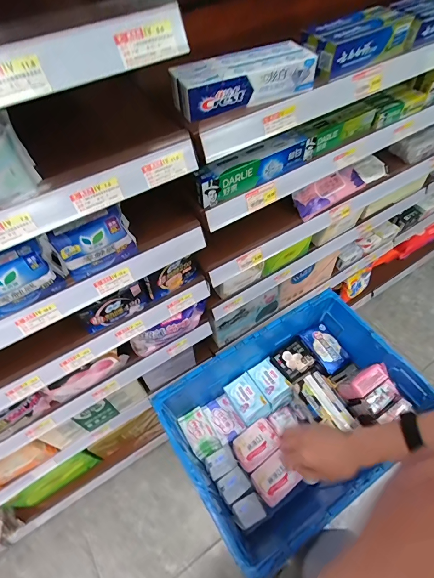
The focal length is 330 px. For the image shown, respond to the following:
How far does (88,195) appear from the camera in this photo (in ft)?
1.42

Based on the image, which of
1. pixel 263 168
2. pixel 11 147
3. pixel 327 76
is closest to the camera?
pixel 11 147

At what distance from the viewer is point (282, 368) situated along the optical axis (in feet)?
3.12

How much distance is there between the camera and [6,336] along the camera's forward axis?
528mm

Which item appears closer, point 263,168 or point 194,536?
point 263,168

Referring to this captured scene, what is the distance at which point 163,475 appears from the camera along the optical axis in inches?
53.10

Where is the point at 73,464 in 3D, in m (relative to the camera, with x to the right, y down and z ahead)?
(-0.480, 0.588, 1.103)

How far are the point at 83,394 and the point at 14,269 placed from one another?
1.535 ft

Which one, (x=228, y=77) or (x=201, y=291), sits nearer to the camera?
(x=228, y=77)

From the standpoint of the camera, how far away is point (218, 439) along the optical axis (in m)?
0.93

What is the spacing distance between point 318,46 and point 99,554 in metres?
1.67

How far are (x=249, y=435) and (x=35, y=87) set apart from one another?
2.911 feet

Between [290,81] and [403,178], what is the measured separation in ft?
1.87

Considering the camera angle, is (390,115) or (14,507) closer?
(390,115)

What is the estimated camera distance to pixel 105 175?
43.1cm

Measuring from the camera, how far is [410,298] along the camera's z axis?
171.9 centimetres

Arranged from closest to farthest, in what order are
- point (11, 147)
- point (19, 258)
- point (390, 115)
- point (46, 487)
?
point (11, 147)
point (19, 258)
point (390, 115)
point (46, 487)

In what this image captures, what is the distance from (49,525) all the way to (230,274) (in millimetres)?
1266

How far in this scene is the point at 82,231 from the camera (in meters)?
0.48

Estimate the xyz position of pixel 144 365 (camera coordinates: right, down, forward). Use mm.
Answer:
(-190, 202, 865)

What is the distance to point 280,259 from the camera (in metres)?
0.91

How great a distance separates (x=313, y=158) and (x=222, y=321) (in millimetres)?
548

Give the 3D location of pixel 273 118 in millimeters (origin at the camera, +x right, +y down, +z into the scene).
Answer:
(90, -269, 522)
